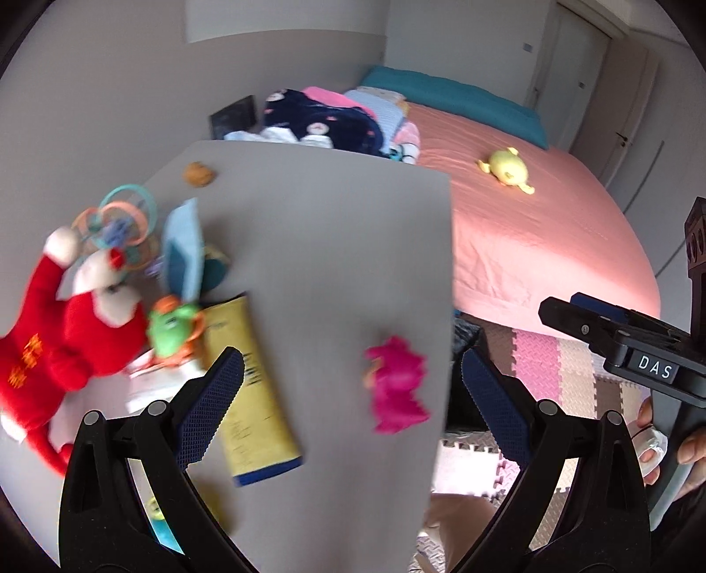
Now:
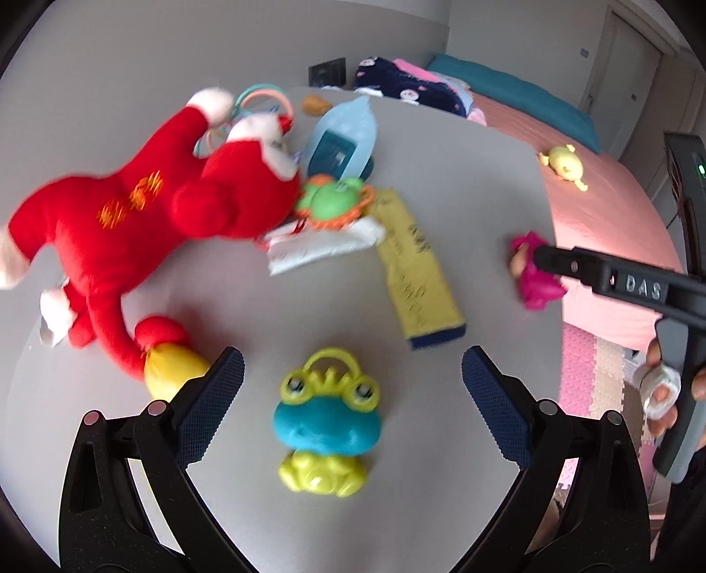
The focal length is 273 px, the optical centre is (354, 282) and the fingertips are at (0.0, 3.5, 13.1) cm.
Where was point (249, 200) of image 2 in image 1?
[95, 354]
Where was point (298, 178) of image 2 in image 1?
[142, 309]
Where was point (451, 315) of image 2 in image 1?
[277, 454]
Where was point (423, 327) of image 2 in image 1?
[249, 465]
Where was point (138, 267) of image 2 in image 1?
[46, 410]
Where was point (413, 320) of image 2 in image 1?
[240, 459]
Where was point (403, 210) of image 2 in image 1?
[239, 331]
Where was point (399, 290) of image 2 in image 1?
[228, 428]
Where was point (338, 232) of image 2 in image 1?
[173, 371]
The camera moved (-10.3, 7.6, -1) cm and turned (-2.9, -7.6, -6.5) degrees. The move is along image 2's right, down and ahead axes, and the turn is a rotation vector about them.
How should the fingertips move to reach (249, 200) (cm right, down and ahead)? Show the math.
In image 1: (95, 354)
Lens distortion: too large to triangulate
Estimated depth: about 15.6 cm
Right of the camera: about -6.6 cm
Down from the camera: about -5.1 cm
Offset = (right, down, depth) - fingertips = (-6.6, -5.1, 15.6) - (0.0, 3.5, 13.1) = (-6.6, -8.6, 2.5) cm
Would the fingertips close on that exact spot? no
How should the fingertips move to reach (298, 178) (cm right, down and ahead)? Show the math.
In image 1: (142, 309)
Lens distortion: too large to triangulate
Estimated depth: about 19.1 cm
Right of the camera: about -4.1 cm
Down from the camera: about -7.8 cm
Offset = (right, down, depth) - fingertips = (-4.1, -7.8, 19.1) - (0.0, 3.5, 13.1) = (-4.1, -11.3, 6.0) cm
Would the fingertips close on that exact spot? no
